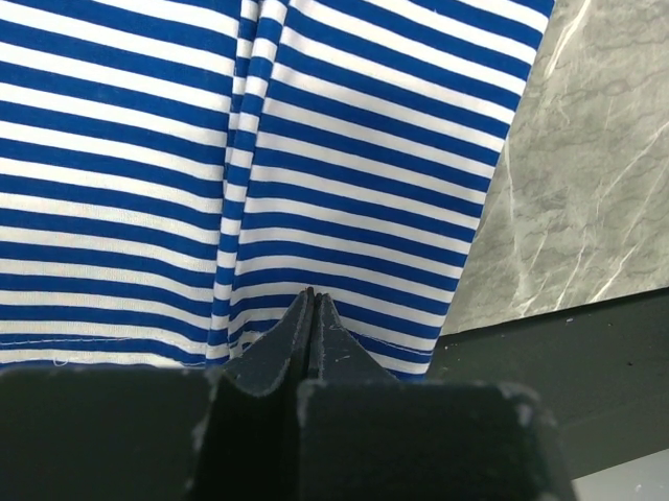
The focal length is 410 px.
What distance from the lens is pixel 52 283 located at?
129mm

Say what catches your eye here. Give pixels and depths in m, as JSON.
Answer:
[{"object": "striped fabric", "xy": [366, 157], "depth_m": 0.138}]

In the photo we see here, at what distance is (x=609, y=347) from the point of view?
0.209 metres

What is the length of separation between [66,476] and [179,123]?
111mm

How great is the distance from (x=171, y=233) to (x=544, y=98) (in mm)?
141

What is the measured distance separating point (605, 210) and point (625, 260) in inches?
1.29

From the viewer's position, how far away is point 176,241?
13.3 cm

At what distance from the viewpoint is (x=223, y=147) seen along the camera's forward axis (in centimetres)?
12.6

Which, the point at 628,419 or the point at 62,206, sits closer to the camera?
the point at 62,206

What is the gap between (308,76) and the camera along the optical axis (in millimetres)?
125

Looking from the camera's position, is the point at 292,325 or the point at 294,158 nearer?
the point at 292,325

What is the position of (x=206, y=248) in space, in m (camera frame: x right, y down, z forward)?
(-0.042, -0.001, 0.136)

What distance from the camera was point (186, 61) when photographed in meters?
0.116

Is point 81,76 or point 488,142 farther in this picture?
point 488,142

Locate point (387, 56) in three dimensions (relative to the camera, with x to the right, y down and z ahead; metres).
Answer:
(0.017, -0.062, 0.128)

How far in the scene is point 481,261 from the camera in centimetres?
16.9

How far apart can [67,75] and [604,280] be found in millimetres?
226

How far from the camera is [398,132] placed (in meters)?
0.137
